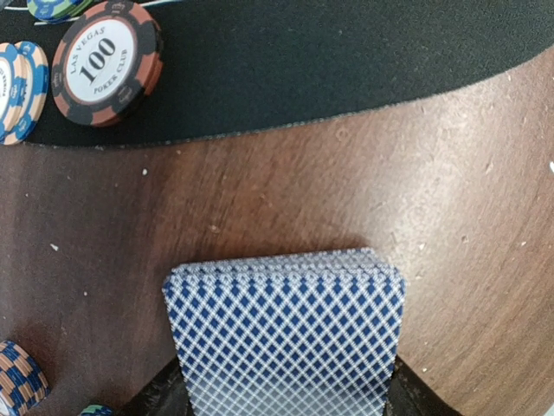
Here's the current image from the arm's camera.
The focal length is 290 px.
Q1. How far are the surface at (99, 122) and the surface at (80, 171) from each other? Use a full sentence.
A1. The actual distance between the surface at (99, 122) and the surface at (80, 171) is close to 2.3cm.

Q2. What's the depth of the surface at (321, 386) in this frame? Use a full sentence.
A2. The camera depth at the surface at (321, 386) is 7.2cm.

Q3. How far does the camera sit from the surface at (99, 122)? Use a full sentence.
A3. From where the picture was taken, the surface at (99, 122) is about 6.8cm away.

